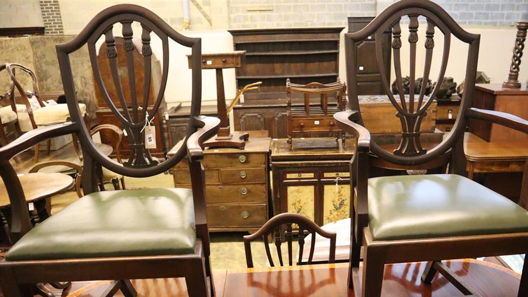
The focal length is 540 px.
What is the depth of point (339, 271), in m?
1.97
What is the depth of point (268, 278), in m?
1.93
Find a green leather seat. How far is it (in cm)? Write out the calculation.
Pixel: (114, 226)
Opposite edges: (9, 251), (194, 214)
Span in pixels = sqrt((194 - 9)^2 + (251 - 214)^2) = 189 px
Real span ≈ 50.7 cm
Depth = focal length * real span / span in pixels = 540 * 50.7 / 189 = 144.9 cm
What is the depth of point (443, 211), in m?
1.48
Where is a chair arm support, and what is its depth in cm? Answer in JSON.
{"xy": [523, 125], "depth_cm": 155.0}
